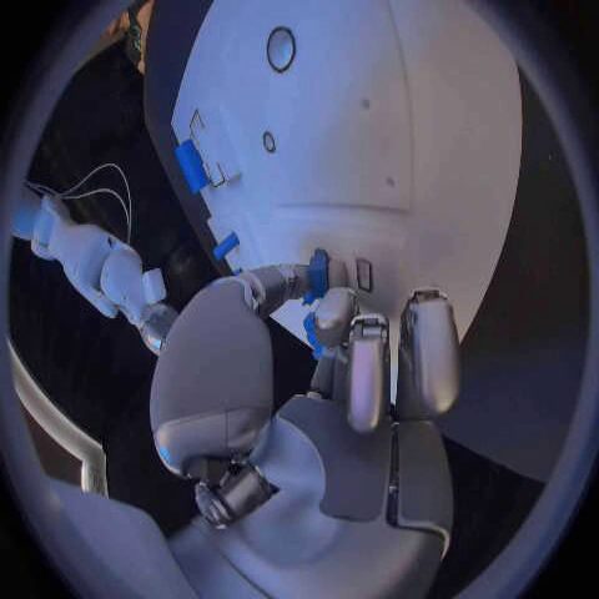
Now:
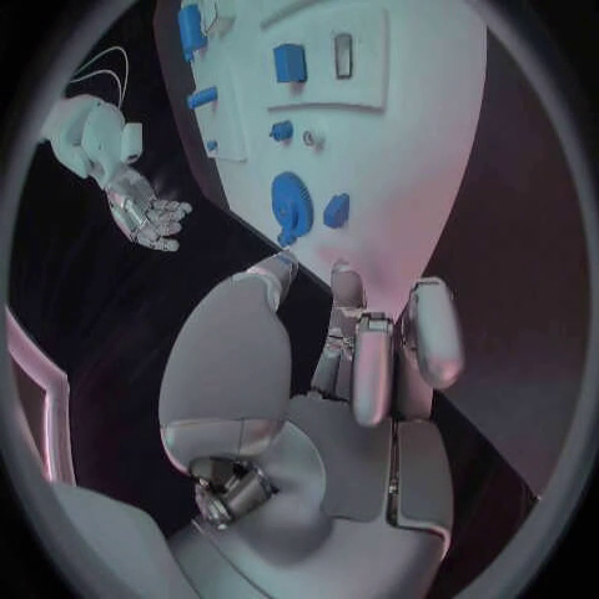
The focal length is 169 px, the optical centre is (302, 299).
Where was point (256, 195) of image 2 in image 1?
[286, 312]
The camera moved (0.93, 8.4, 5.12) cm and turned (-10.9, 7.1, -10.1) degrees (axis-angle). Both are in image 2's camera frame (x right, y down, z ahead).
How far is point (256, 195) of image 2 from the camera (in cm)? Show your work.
Same point in image 1: (286, 312)
Lens distortion: too large to triangulate
Depth: about 23.9 cm
